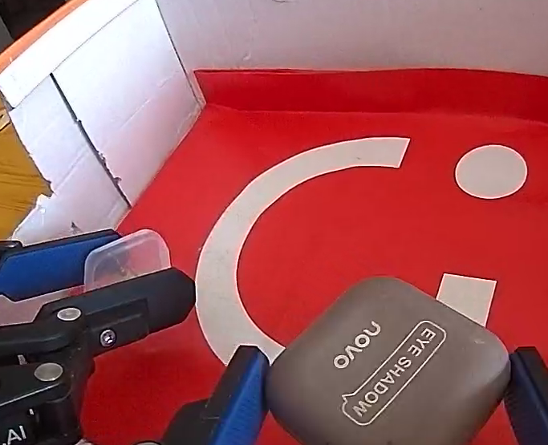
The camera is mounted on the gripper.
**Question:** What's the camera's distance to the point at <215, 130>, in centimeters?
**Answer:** ~29.0 cm

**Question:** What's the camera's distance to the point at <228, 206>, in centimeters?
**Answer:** ~24.3 cm

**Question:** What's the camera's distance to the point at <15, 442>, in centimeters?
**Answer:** ~9.1 cm

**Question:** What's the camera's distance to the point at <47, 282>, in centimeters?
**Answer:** ~17.7 cm

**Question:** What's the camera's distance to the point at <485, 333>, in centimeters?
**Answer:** ~10.4 cm

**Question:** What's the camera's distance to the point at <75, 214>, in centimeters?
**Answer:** ~24.3 cm

